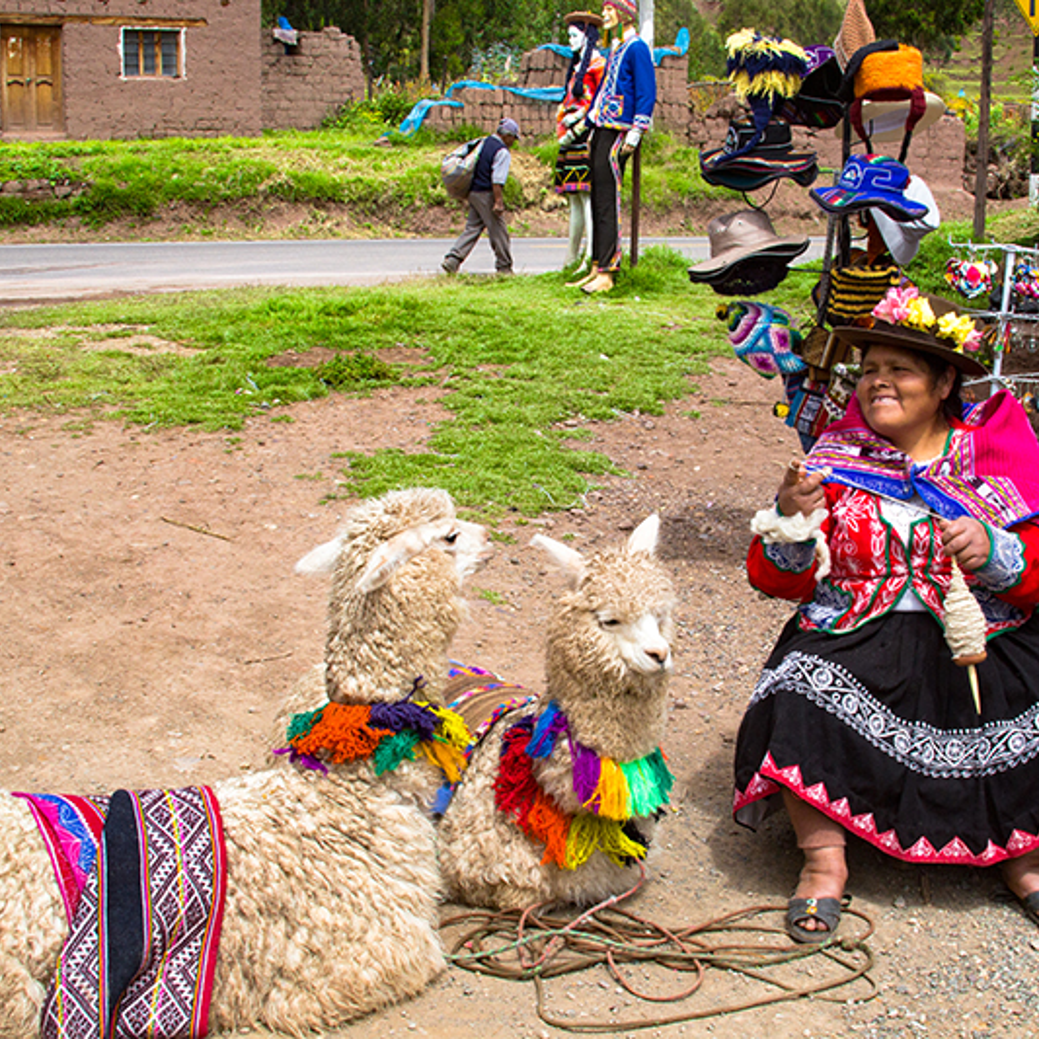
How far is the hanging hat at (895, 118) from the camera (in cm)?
493.4
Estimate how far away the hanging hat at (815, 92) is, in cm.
501.6
